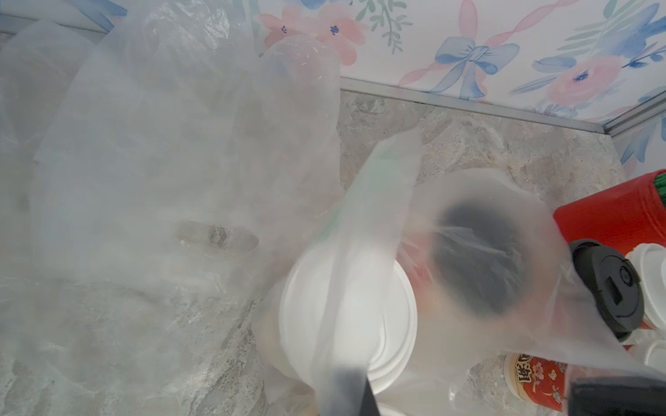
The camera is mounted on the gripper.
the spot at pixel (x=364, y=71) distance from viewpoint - 19 inches
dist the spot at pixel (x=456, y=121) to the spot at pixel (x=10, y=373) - 24 inches
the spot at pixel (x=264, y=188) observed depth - 15 inches
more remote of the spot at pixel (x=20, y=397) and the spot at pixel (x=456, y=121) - The spot at pixel (x=456, y=121)
